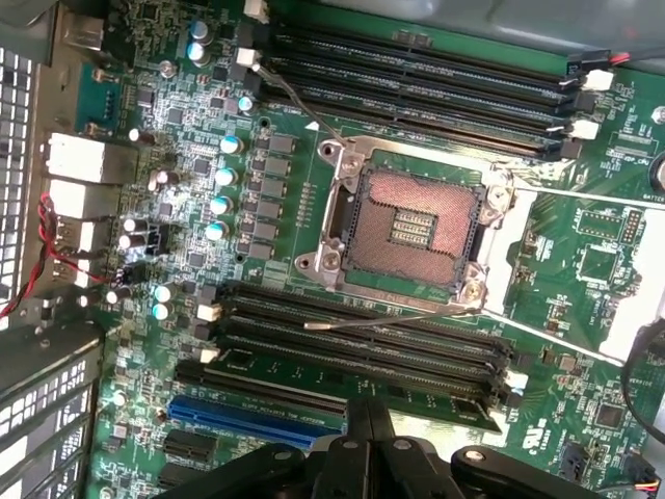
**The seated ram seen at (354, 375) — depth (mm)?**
206 mm

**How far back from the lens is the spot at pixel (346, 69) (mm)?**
188 mm

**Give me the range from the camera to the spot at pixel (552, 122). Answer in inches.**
7.3 in

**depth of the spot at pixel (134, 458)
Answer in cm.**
22.5 cm

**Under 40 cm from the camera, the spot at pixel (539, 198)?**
Yep

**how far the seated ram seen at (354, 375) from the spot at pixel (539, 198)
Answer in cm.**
12.5 cm

